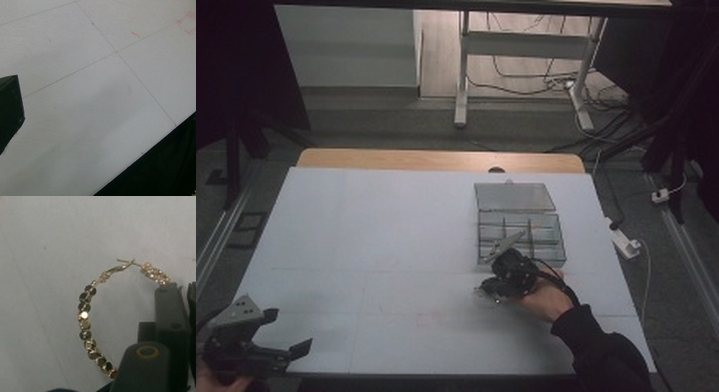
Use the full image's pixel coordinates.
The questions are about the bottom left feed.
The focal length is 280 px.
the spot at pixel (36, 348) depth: 12.6 centimeters.
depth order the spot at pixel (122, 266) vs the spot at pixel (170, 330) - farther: The spot at pixel (122, 266).
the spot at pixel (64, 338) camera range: 12.3 centimeters.
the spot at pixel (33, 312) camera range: 13.0 centimeters.
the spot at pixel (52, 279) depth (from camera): 13.1 centimeters.
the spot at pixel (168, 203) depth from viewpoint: 12.3 centimeters.
